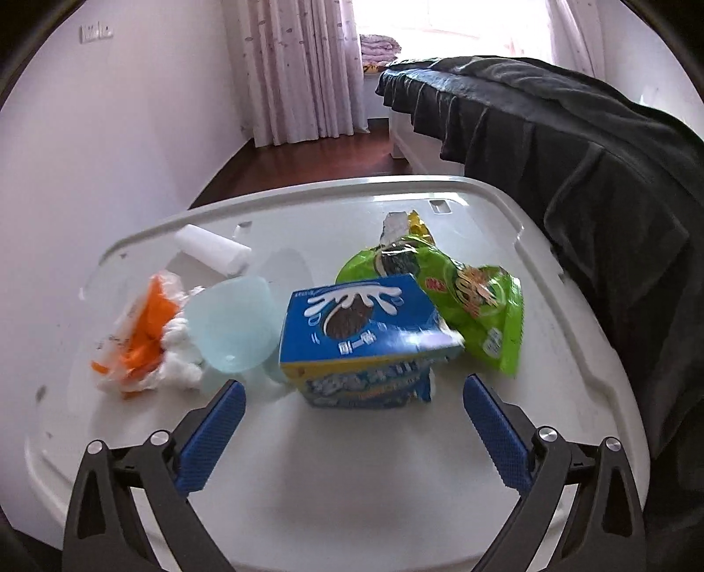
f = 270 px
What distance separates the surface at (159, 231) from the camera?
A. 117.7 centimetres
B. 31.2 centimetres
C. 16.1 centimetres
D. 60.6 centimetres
B. 31.2 centimetres
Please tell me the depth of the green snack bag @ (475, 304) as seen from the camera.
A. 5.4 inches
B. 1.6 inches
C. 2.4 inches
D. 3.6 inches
A. 5.4 inches
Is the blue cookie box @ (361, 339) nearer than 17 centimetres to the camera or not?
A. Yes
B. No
A. Yes
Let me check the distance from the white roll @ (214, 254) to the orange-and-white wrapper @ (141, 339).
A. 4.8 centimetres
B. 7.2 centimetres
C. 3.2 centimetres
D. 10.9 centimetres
D. 10.9 centimetres
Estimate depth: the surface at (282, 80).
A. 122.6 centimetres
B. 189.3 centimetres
A. 122.6 centimetres
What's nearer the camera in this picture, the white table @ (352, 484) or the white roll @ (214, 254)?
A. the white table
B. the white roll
A. the white table
